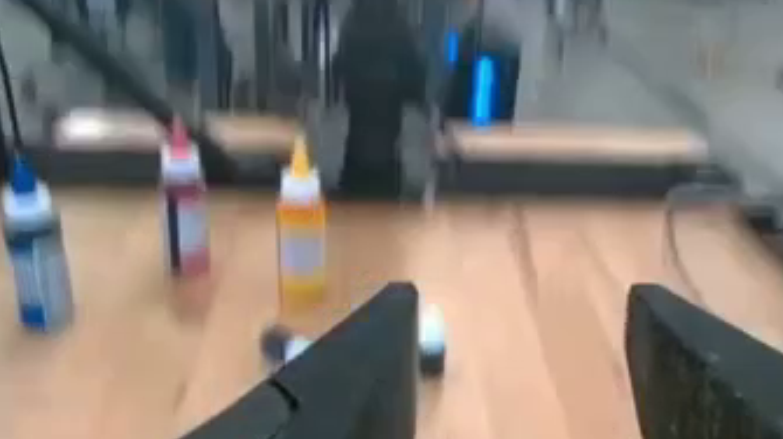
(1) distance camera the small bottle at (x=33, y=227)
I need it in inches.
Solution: 19.1
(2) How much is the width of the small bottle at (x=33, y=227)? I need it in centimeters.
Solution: 3.4
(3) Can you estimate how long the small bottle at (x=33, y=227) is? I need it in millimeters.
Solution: 117
